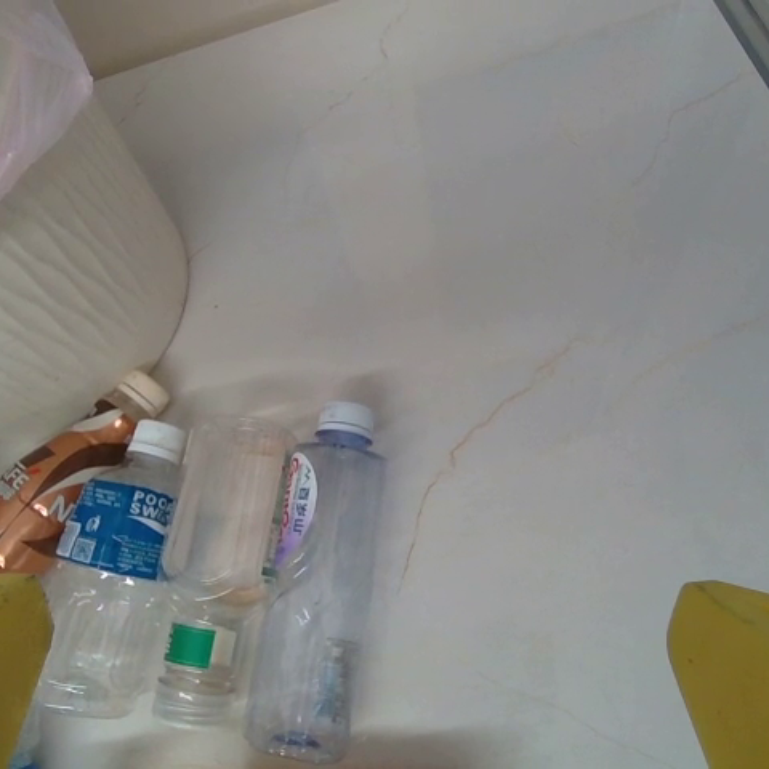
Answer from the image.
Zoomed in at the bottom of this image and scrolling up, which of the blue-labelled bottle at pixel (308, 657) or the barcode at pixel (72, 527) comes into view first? The blue-labelled bottle.
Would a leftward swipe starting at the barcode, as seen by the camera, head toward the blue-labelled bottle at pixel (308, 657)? No.
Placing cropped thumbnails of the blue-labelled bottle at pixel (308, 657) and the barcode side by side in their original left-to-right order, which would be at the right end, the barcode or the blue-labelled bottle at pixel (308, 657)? The blue-labelled bottle.
